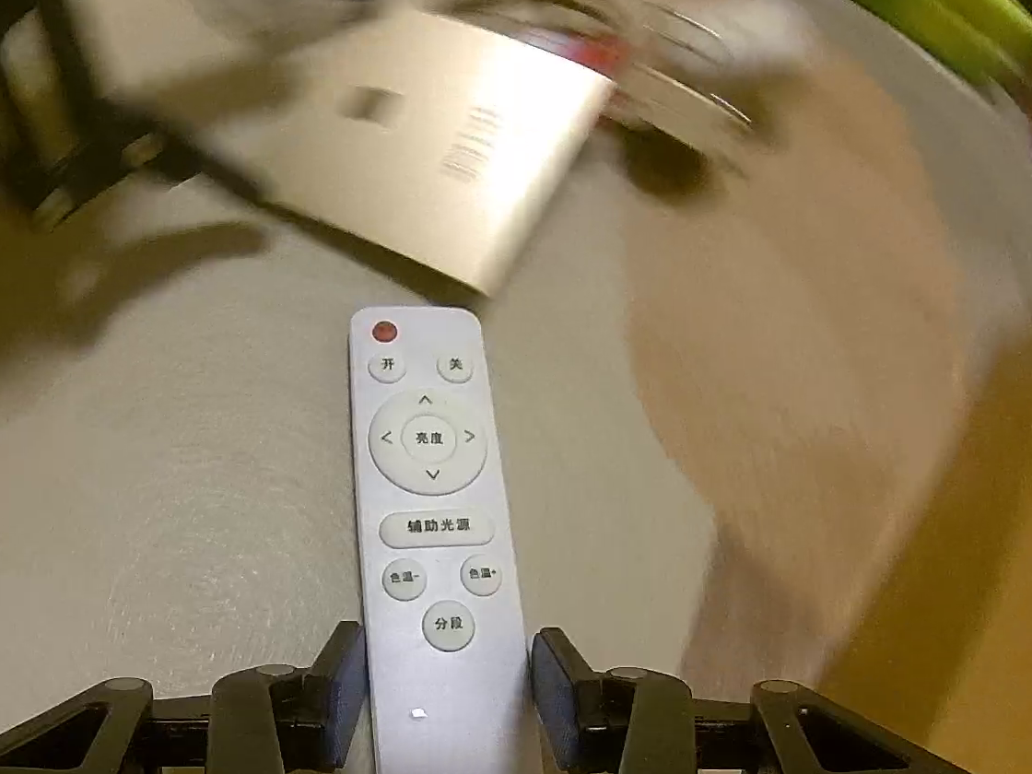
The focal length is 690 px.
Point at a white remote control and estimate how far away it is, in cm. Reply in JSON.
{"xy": [459, 760], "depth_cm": 12.6}
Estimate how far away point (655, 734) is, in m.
0.080
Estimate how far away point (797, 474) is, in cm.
19.5
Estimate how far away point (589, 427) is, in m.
0.184
